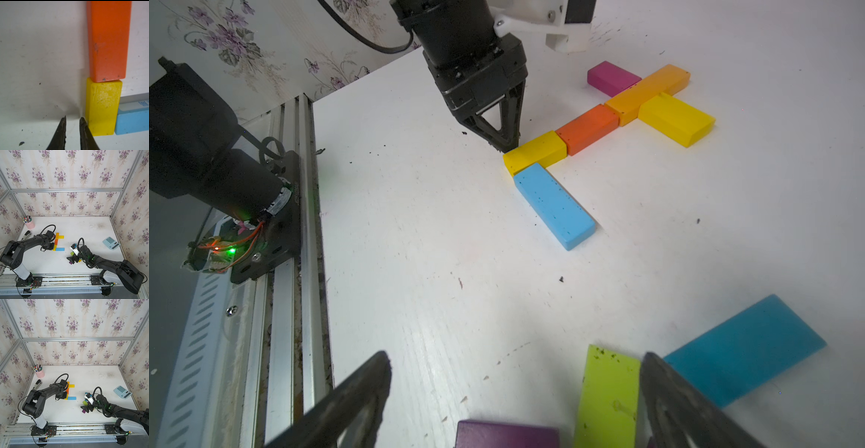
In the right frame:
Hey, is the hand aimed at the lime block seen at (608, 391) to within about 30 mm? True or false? false
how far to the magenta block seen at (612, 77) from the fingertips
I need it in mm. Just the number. 312
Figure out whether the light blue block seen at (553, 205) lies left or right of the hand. right
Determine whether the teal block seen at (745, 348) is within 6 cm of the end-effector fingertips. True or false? false
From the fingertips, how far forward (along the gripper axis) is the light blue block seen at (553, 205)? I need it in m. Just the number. 0.138
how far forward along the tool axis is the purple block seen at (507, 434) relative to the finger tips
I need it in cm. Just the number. 1.5
